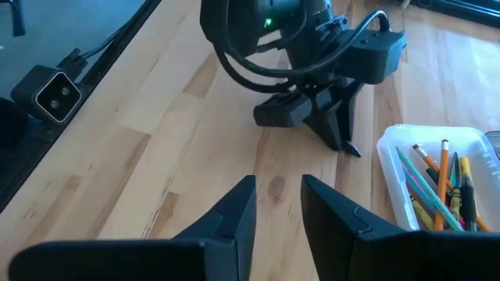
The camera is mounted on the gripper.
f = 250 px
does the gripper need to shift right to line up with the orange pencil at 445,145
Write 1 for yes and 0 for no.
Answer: 1
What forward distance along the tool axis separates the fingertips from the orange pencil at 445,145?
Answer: 198 mm ahead.
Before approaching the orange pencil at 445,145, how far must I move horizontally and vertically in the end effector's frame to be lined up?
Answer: It's 229 mm right and 60 mm down in the gripper's frame.
